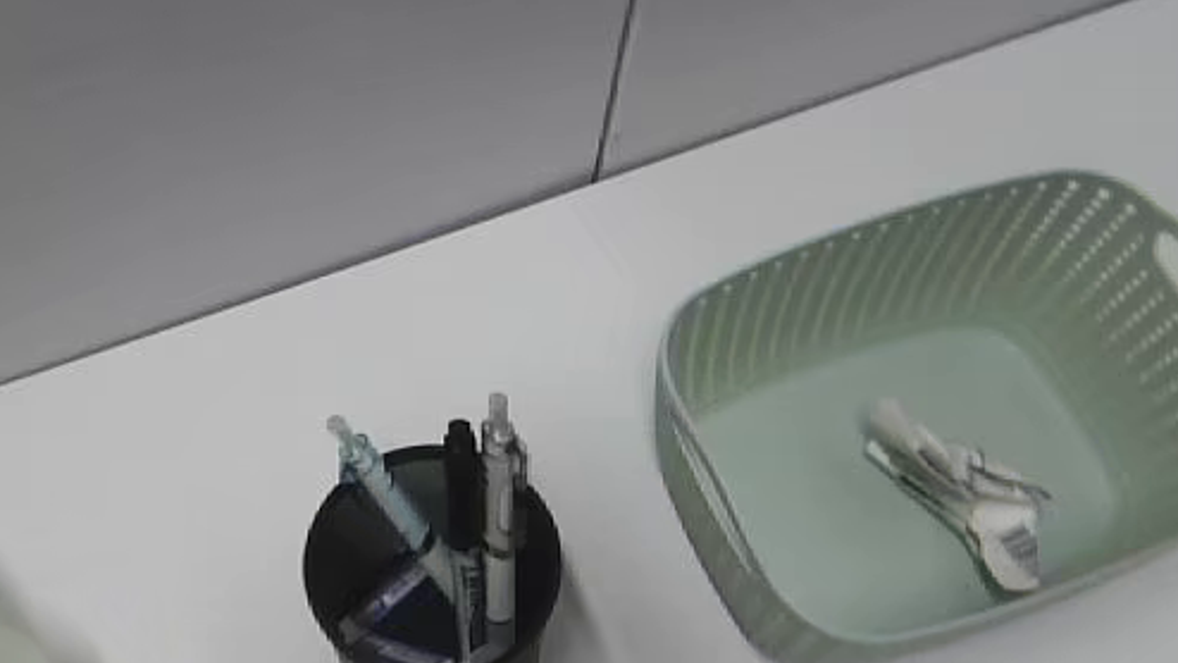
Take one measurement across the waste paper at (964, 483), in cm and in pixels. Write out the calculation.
Actual size ≈ 8.9 cm
Endpoints: (890, 400), (1041, 569)
Size in pixels = √((1041 - 890)² + (569 - 400)²) = 227 px
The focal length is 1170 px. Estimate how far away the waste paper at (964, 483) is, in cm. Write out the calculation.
Distance = focal length · actual size / size in pixels = 1170 · 8.9 / 227 = 45.9 cm
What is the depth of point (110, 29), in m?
0.37
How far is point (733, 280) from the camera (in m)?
0.42
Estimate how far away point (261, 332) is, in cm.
51.5
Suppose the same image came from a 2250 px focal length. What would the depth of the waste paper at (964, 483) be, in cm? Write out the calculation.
Distance = focal length · actual size / size in pixels = 2250 · 8.9 / 227 = 88.2 cm
